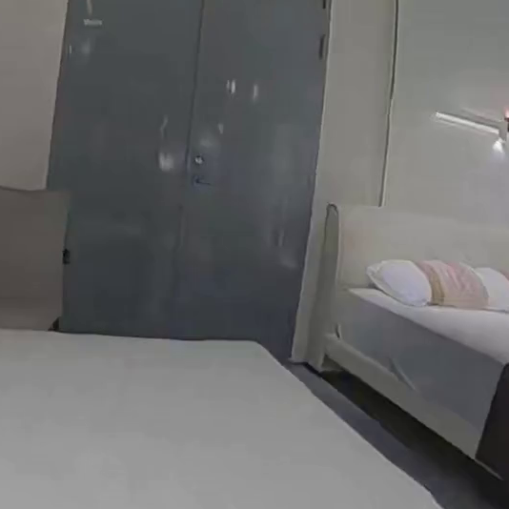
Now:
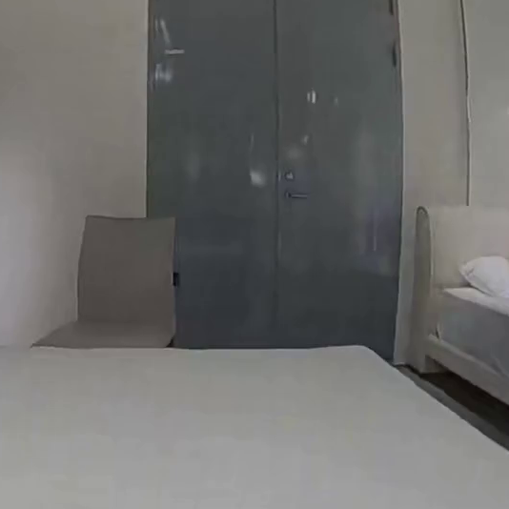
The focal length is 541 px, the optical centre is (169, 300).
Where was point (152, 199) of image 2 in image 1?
[54, 173]
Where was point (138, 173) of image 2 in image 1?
[42, 146]
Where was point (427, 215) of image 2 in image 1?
[337, 213]
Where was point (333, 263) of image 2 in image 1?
[236, 254]
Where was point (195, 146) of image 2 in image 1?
[104, 122]
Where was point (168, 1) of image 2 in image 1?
out of view
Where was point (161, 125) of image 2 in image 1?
[71, 97]
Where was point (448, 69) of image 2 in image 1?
[375, 69]
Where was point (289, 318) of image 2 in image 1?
[186, 308]
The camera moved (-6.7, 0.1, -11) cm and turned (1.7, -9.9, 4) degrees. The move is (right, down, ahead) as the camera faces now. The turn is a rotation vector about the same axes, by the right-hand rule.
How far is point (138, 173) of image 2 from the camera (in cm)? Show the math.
Match in image 1: (42, 146)
Lens distortion: too large to triangulate
Depth by eye ≈ 285.5 cm
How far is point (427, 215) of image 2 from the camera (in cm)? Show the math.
Match in image 1: (337, 213)
Lens distortion: too large to triangulate
Depth by eye ≈ 274.4 cm
